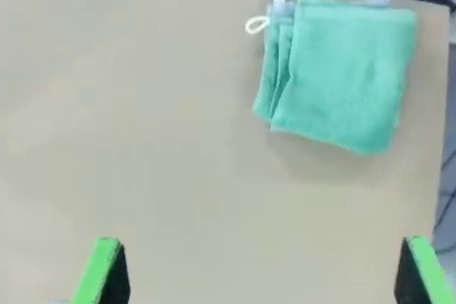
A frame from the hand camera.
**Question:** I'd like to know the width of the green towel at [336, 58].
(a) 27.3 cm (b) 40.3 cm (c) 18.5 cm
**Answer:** c

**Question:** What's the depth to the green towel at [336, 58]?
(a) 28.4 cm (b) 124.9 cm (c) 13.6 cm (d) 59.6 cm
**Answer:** d

